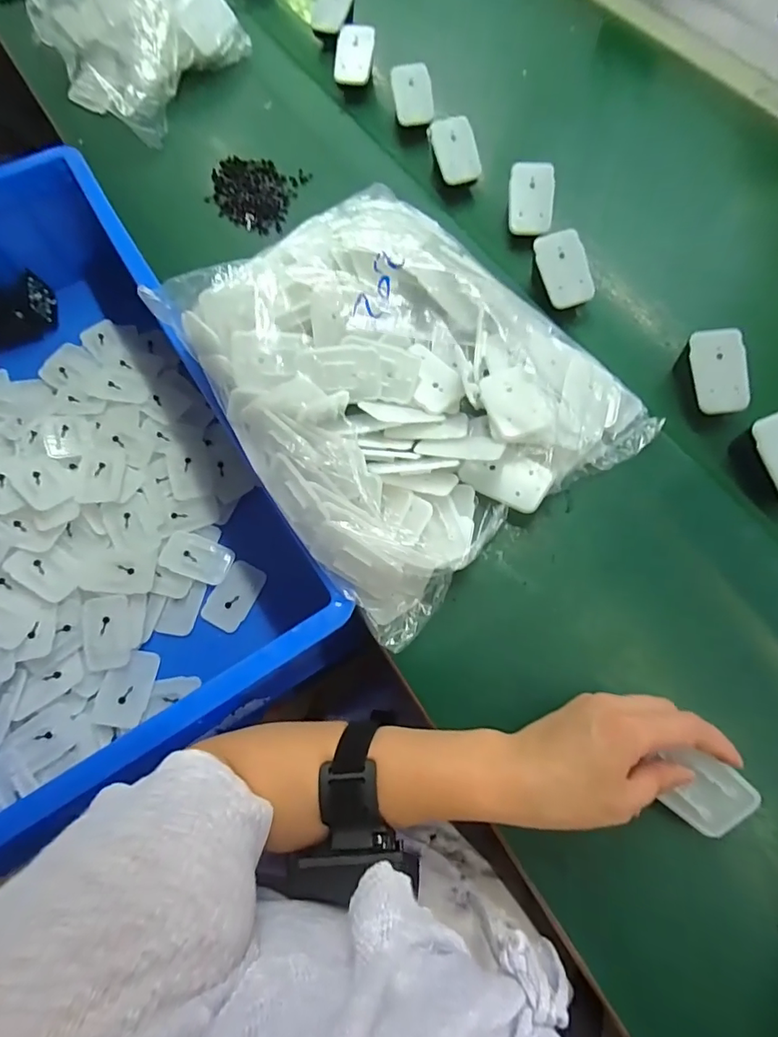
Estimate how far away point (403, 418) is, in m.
0.357
